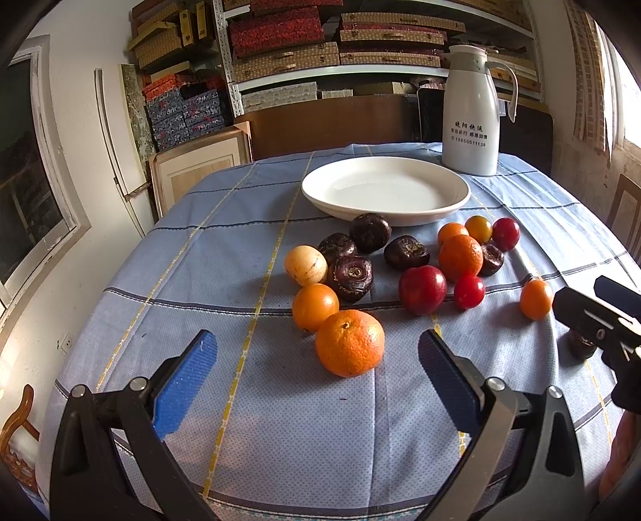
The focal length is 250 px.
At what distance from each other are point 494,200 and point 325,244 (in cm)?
31.9

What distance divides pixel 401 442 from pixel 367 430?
0.079ft

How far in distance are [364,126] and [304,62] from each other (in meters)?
0.46

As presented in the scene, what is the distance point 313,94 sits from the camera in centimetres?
105.5

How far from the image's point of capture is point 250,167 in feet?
2.06

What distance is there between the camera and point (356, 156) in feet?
1.89

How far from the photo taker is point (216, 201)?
46.2 cm

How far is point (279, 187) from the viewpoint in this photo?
1.533 ft

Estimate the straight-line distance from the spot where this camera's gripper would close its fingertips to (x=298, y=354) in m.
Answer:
0.07

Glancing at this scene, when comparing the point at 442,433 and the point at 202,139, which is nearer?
the point at 442,433

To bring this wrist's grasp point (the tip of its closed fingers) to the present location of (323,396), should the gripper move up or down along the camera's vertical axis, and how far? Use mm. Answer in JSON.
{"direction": "down", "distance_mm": 57}

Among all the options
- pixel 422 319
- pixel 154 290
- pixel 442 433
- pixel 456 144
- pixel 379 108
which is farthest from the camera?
pixel 379 108

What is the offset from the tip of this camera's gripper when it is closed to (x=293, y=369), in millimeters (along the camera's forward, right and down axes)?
(42, -17, 44)

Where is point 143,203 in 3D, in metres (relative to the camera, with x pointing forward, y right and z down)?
(1.185, -1.042, -0.363)

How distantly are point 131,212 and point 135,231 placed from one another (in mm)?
116

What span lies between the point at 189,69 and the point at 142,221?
1015 mm

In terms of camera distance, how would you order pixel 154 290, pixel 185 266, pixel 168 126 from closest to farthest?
pixel 154 290, pixel 185 266, pixel 168 126

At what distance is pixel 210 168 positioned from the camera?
45.48 inches

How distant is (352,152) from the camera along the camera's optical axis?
0.61 m

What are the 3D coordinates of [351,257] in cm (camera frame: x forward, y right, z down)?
(23.0, 3.2, -0.6)

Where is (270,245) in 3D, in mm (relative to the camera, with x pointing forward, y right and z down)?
(310, -59, -24)

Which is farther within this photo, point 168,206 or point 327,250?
point 168,206

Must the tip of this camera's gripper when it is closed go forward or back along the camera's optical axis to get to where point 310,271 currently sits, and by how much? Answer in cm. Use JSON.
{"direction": "forward", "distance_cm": 8.5}

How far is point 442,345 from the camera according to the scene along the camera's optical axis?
0.09 meters

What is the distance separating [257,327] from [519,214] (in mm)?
416

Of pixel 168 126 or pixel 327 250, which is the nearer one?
pixel 327 250

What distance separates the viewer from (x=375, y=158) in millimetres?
446
